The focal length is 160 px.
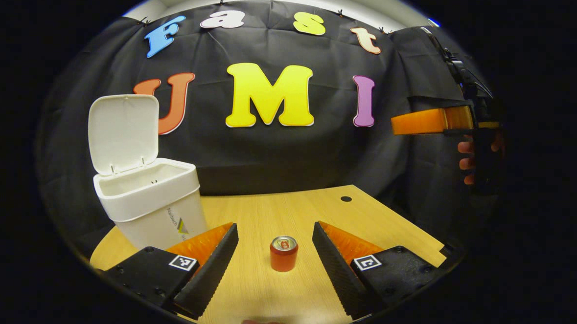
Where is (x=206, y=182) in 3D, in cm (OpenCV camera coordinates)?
(-34.0, 9.8, 58.1)

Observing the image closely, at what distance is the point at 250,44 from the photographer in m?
0.485

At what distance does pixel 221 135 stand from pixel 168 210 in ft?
1.317

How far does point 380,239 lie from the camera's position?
14.99 inches

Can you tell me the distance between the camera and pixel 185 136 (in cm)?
49.9

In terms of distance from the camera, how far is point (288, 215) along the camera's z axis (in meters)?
0.544

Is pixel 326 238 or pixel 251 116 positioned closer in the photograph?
pixel 326 238

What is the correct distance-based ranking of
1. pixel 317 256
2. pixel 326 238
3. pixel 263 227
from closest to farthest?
pixel 326 238, pixel 317 256, pixel 263 227

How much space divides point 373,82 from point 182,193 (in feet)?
3.143

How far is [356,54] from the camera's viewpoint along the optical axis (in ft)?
1.964

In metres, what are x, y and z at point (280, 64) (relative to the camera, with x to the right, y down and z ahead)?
(-0.025, -0.464, 0.535)

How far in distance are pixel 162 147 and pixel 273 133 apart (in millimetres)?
467

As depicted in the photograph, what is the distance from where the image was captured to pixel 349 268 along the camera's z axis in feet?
0.225

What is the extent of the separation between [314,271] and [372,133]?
738mm

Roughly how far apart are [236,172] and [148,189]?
435 mm

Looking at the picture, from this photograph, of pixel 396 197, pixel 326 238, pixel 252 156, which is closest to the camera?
pixel 326 238

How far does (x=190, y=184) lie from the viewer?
246 mm

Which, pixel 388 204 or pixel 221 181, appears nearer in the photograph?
pixel 221 181

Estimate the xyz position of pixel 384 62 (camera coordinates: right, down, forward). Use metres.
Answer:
(0.618, -0.696, 0.644)

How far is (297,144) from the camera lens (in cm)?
62.7

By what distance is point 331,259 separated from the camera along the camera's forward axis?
0.090 m

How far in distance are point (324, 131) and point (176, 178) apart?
0.582 m
